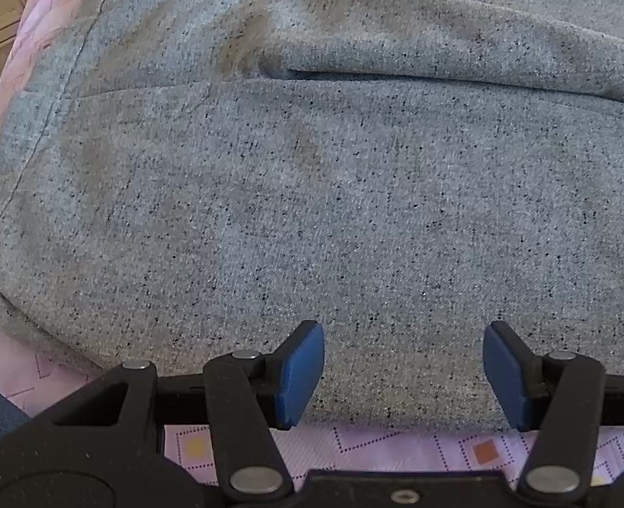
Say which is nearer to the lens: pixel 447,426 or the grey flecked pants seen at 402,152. pixel 447,426
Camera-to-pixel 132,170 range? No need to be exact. about 11 inches
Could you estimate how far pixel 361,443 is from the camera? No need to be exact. about 8 inches
